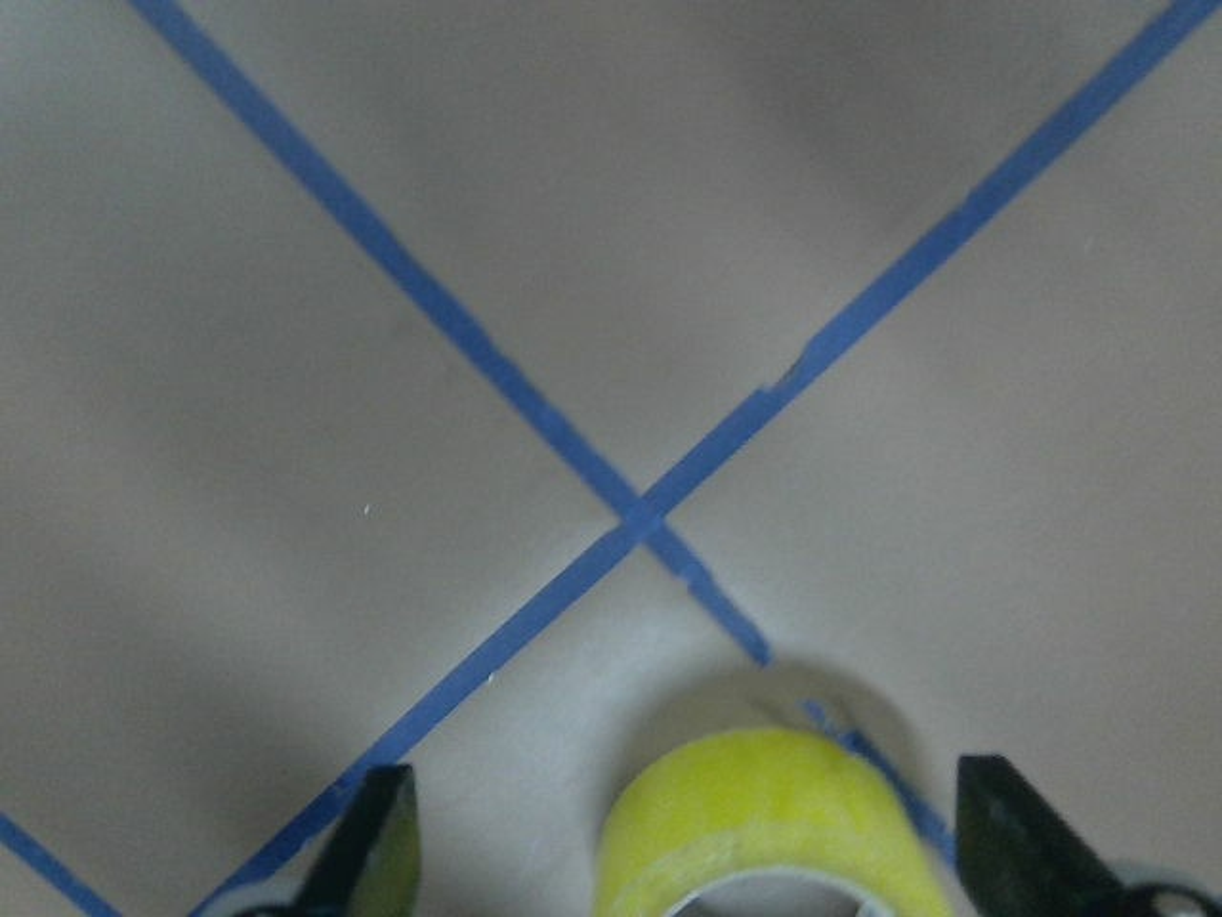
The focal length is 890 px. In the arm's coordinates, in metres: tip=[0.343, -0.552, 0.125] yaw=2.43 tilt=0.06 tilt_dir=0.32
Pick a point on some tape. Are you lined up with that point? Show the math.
Tape: at (749, 816)
Going straight down, the gripper lands at: (667, 583)
Gap right in the image ≈ 0.022 m
Gap up in the image ≈ -0.060 m
Image right, in the arm's axes = (cos(yaw), sin(yaw)) = (cos(2.43), sin(2.43)) = (-0.757, 0.653)
Image up, in the arm's axes = (-sin(yaw), cos(yaw)) = (-0.653, -0.757)
Move = gap right × image right + gap up × image up = 0.022 × (-0.757, 0.653) + (-0.060) × (-0.653, -0.757) = (0.023, 0.060) m
Target = tip + move = (0.343, -0.552) + (0.023, 0.060) = (0.366, -0.492) m
Distance to move = √(0.023² + 0.060²) = 0.064 m
Lined up (within 0.02 m)? 0.064 ≥ 0.02, so no
